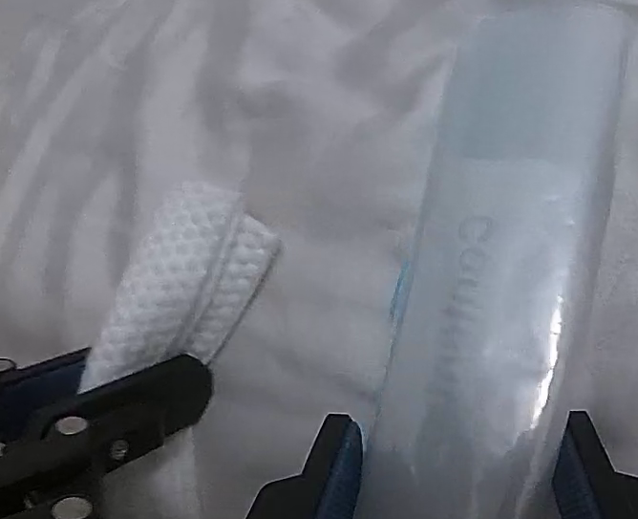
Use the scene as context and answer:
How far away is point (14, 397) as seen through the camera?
0.406 ft

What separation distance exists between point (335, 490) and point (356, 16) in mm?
133

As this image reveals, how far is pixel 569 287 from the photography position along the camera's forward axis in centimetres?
10.1

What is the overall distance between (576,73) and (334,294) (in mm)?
72

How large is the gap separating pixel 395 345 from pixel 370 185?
4.2 cm

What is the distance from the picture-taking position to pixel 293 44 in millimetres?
175

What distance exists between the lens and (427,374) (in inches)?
4.26

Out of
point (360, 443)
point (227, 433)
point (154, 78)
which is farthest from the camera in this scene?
point (154, 78)

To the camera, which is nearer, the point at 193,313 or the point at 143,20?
the point at 193,313

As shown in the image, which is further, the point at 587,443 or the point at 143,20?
the point at 143,20

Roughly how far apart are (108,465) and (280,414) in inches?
1.57

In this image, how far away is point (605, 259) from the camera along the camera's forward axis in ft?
0.35

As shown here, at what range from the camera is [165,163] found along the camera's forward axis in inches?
7.01

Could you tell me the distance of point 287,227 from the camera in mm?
147

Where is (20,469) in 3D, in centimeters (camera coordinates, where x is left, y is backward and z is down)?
(5.8, -9.7, 3.8)

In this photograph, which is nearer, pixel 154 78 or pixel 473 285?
pixel 473 285

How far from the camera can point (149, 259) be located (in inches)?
5.39

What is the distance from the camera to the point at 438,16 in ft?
0.51

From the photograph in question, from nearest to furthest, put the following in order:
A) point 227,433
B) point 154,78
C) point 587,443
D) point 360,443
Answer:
1. point 587,443
2. point 360,443
3. point 227,433
4. point 154,78

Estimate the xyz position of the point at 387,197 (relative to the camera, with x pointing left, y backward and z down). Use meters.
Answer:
(-0.015, -0.137, -0.014)

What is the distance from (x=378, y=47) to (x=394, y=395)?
9.6 cm

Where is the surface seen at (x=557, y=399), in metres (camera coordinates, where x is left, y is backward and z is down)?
(-0.041, -0.097, 0.025)
